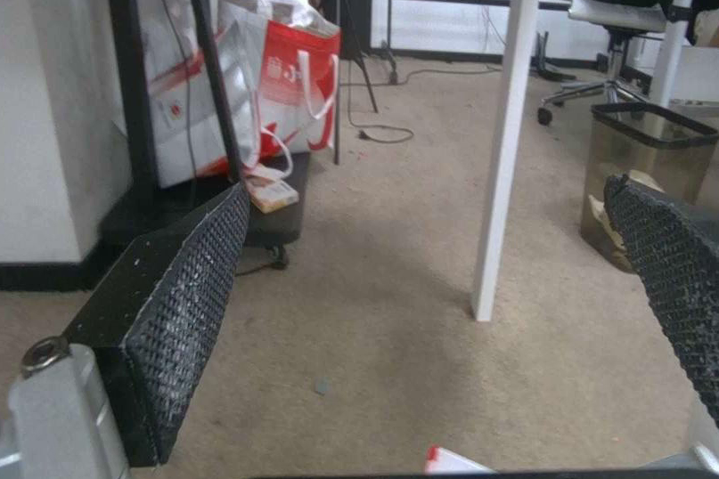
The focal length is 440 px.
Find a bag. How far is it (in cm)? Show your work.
Position in the image: (290, 43)
Edges: (253, 74), (339, 47)
Span in pixels = √((339 − 253)² + (74 − 47)²) = 90 px
Real span ≈ 23.3 cm
Depth = focal length × real span ÷ span in pixels = 440 × 23.3 ÷ 90 = 113.9 cm
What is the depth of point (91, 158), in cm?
89.6
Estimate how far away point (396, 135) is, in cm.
170.3
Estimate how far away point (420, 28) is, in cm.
286.8
